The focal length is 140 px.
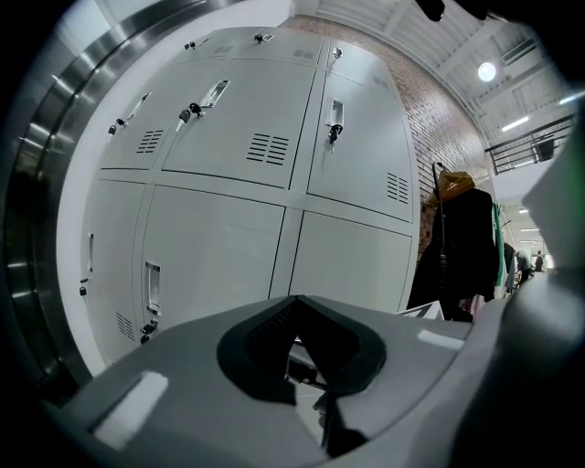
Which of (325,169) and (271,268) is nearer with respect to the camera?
(271,268)

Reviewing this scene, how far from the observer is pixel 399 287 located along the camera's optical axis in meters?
0.249

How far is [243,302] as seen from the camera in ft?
0.682

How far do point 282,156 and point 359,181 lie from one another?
0.154 meters

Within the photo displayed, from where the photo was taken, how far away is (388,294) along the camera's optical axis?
9.61 inches

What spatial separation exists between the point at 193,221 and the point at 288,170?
7.33 inches

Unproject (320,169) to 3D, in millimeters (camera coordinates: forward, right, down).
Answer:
(237, 49, -115)

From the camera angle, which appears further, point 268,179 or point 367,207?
point 367,207

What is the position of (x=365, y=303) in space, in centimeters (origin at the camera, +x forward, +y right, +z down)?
(23.6, 14.1, 14.0)

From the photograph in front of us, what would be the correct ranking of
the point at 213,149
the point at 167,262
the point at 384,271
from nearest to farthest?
the point at 167,262 → the point at 213,149 → the point at 384,271

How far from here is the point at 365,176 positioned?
24.9 centimetres

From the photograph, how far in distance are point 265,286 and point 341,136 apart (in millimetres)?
327

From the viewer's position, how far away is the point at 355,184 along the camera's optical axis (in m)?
0.245

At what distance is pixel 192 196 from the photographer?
0.671 ft

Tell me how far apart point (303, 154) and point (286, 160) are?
1.35 inches

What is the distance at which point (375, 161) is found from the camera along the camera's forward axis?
25.6cm

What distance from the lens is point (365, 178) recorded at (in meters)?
0.249

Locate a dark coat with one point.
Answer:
(462, 239)
